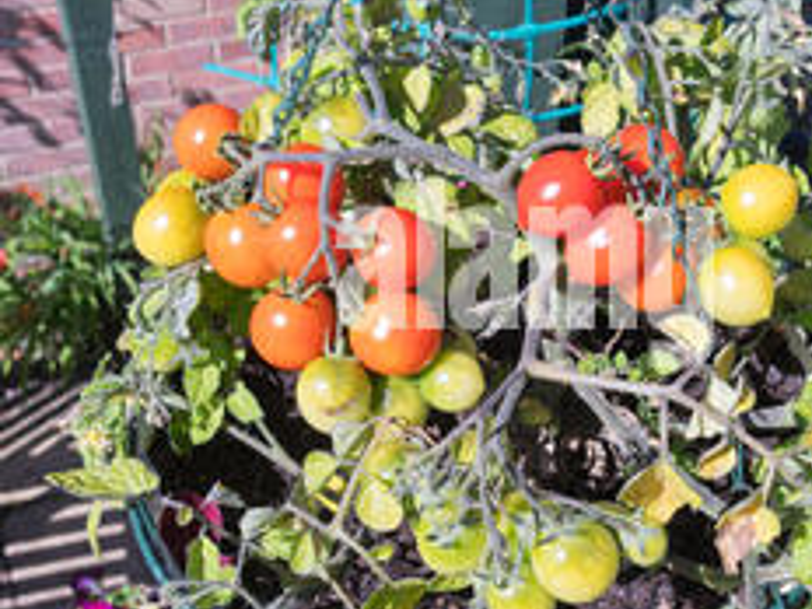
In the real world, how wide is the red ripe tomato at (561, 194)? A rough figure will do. roughly 4 cm
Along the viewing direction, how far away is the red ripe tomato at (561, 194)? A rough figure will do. roughly 88 cm
